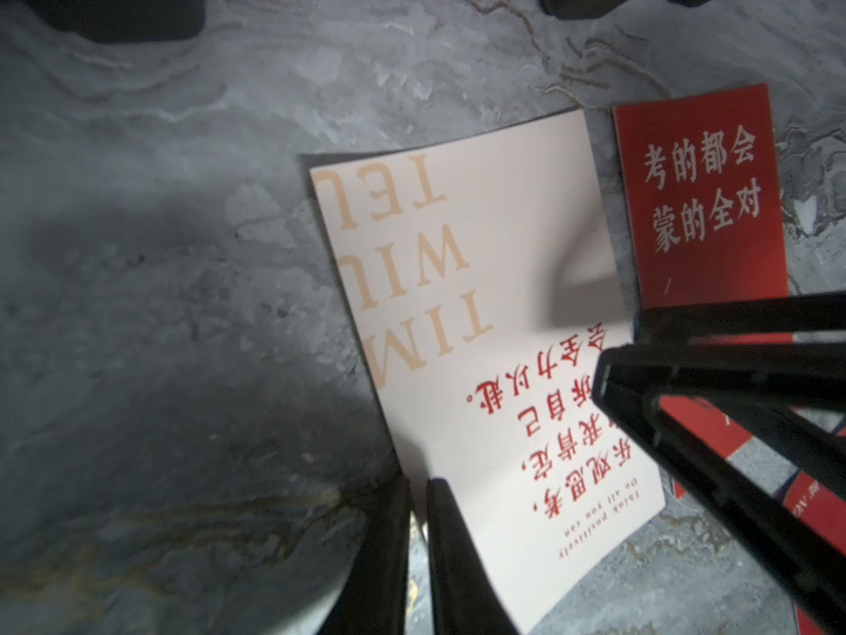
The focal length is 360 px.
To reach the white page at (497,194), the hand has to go right.
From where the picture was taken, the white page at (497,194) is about 10.9 cm away.
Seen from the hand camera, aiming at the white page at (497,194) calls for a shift up.
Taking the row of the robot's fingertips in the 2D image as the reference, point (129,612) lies below it.
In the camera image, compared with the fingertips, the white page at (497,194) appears higher.
